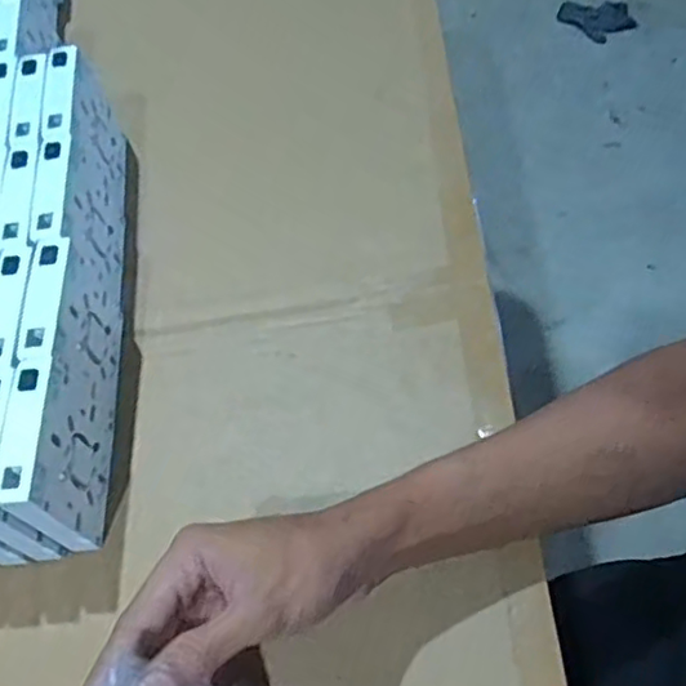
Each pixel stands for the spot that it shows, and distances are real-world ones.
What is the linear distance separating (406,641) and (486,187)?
1151 millimetres

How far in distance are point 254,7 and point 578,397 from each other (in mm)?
544

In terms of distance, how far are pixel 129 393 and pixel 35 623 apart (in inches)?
6.21

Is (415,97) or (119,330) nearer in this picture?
(119,330)

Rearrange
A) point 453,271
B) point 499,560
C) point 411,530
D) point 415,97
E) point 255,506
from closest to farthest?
point 411,530
point 499,560
point 255,506
point 453,271
point 415,97

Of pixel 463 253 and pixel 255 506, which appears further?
pixel 463 253

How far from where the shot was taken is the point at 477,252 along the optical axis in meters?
0.53

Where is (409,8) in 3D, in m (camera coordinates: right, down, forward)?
(0.057, -0.275, 0.661)

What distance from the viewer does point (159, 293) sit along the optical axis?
567mm

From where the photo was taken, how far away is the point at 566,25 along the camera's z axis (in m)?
1.66

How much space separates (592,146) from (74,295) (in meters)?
1.28

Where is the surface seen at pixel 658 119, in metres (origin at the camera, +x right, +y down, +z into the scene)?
(0.636, -0.448, 1.543)

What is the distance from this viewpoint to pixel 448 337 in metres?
0.50

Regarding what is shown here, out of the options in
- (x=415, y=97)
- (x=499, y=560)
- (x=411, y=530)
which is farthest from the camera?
(x=415, y=97)

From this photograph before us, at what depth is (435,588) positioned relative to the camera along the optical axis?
0.41 m

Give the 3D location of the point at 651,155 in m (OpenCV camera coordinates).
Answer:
(0.606, -0.366, 1.496)

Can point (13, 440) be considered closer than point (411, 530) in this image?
No

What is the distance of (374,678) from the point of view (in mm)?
404

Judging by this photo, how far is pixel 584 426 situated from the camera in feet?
1.26

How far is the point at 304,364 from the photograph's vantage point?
51.9 centimetres

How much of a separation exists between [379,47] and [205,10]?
0.21 m

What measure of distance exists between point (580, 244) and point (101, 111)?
1.02 meters

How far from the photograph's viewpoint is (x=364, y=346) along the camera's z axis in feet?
1.69
